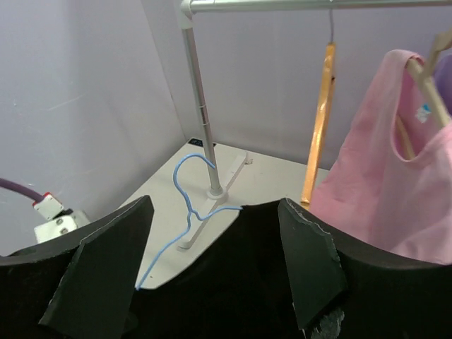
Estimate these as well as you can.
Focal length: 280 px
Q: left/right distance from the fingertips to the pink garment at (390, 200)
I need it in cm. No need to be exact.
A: 24 cm to the right
